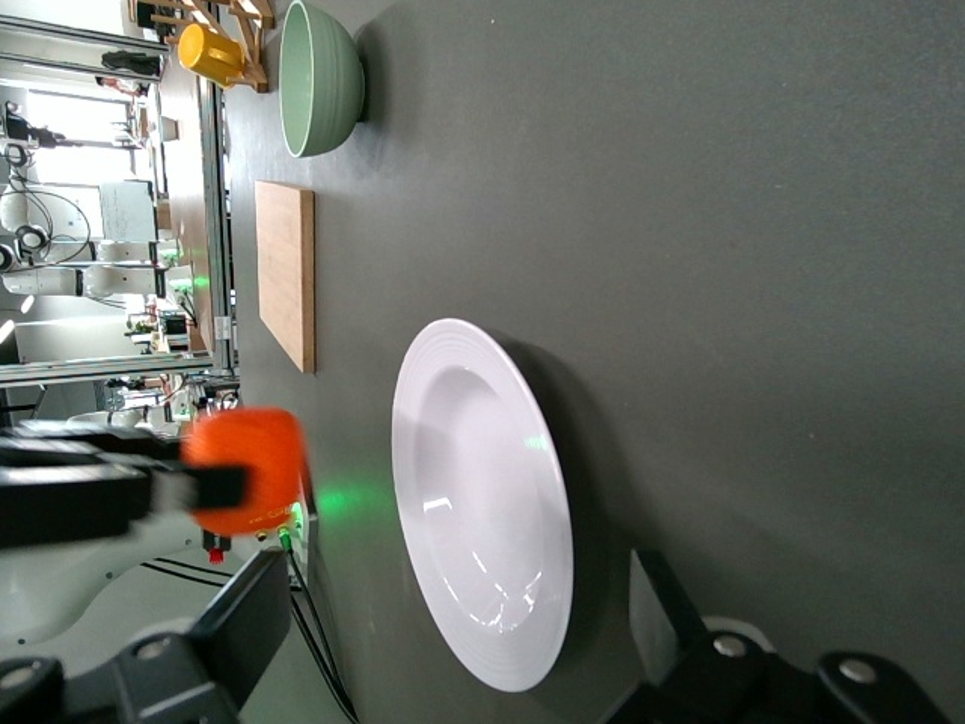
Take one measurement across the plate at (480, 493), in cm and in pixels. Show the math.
True span ≈ 20.6 cm
Edge pixels: (444, 321), (521, 690)
Span in pixels = √((521 − 444)² + (690 − 321)²) = 377 px
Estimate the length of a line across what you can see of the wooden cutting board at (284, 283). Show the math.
True span ≈ 23.6 cm
Edge pixels: (284, 184), (284, 349)
Span in pixels = 349 − 184 = 165 px
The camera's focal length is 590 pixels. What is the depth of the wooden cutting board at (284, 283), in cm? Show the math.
Depth = focal length × true span / span in pixels = 590 × 23.6 / 165 = 84.4 cm
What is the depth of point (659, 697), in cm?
8.6
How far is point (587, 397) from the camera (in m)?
0.296
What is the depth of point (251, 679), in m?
0.129
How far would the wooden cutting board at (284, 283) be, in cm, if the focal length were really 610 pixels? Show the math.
Depth = focal length × true span / span in pixels = 610 × 23.6 / 165 = 87.2 cm
